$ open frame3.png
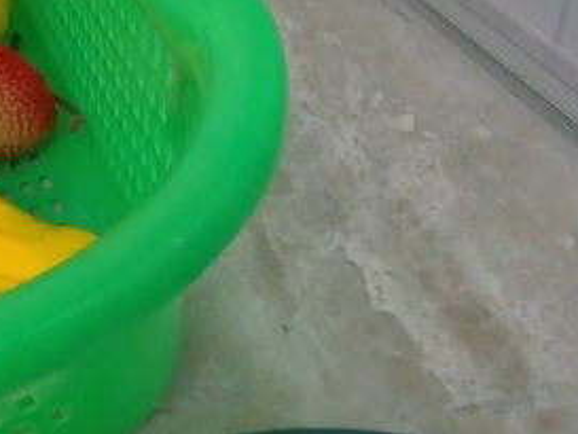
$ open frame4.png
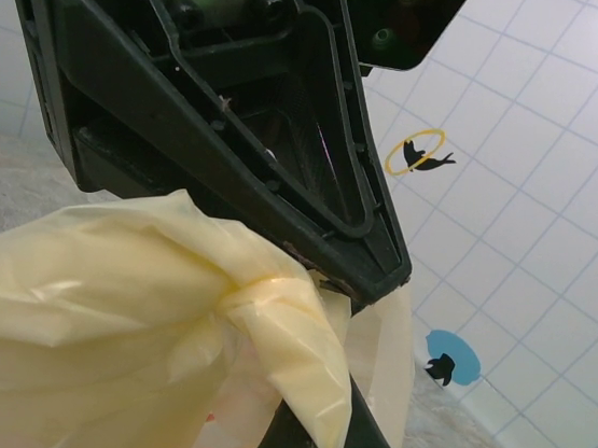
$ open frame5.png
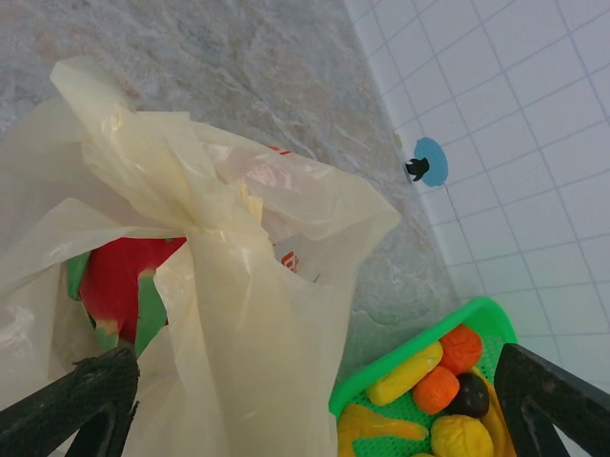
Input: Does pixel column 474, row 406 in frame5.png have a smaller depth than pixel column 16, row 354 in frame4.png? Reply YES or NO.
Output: NO
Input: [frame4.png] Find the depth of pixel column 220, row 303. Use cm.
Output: 8.2 cm
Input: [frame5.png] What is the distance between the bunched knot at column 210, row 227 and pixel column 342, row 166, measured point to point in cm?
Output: 46.7 cm
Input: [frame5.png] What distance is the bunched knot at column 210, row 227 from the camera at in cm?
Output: 10.1 cm
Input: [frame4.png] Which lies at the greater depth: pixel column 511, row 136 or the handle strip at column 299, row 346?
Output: pixel column 511, row 136
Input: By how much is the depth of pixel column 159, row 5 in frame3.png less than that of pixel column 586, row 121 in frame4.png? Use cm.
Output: 34.1 cm
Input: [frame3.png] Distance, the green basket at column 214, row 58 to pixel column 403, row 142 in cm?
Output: 13.8 cm
